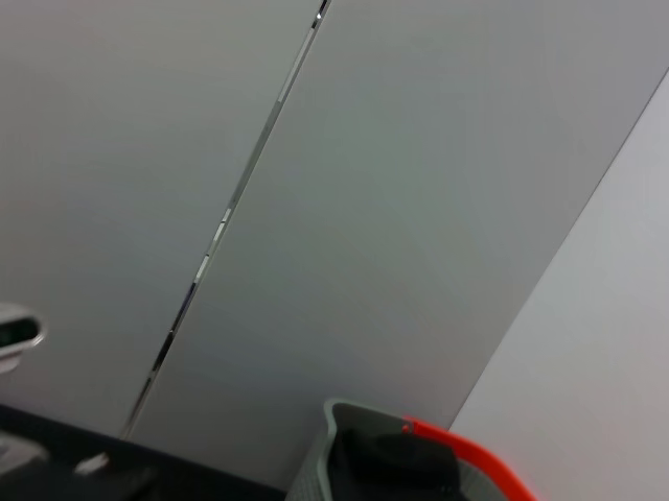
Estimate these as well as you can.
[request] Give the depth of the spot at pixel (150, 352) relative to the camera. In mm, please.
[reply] That's 751 mm.
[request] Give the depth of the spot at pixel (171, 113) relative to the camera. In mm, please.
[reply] That's 672 mm.
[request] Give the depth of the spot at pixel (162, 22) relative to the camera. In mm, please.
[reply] That's 644 mm.
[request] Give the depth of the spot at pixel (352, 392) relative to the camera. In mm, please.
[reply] That's 816 mm.
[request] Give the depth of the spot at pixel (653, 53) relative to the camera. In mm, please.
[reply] That's 732 mm.
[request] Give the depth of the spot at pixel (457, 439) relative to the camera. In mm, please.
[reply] That's 779 mm.
